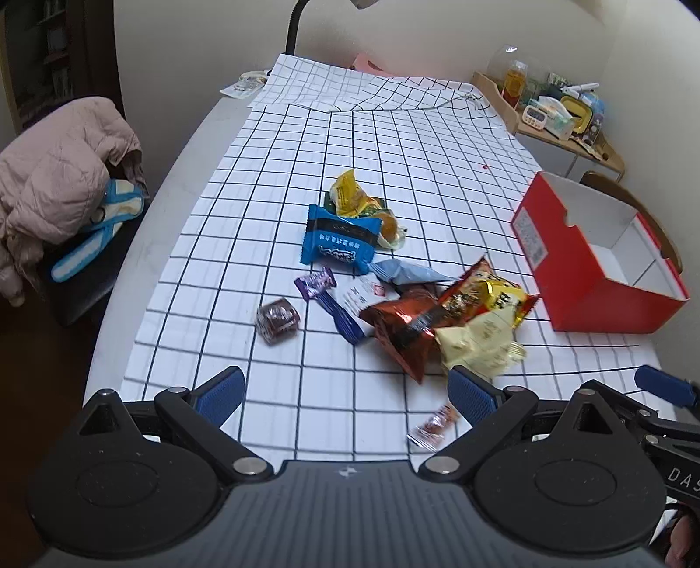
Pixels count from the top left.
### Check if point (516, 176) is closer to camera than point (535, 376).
No.

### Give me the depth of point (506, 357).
25.5 centimetres.

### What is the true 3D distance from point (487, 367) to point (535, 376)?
10.9 centimetres.

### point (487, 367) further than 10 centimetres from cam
Yes.

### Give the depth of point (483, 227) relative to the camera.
45.9 centimetres.

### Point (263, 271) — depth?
34.6 centimetres.

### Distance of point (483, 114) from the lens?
78.2 centimetres.

